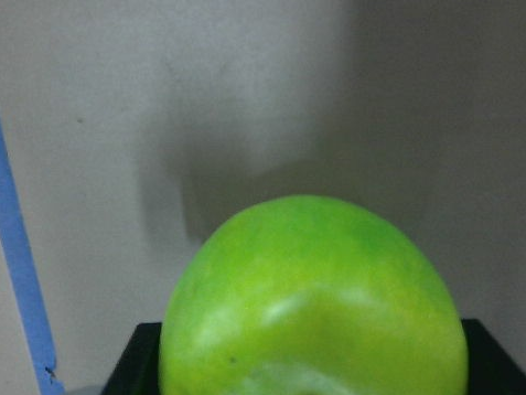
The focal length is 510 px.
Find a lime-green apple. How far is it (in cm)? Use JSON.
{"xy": [308, 310], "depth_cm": 11.3}
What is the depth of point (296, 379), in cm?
11.2
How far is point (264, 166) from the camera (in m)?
0.163
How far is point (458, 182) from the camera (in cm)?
16.2
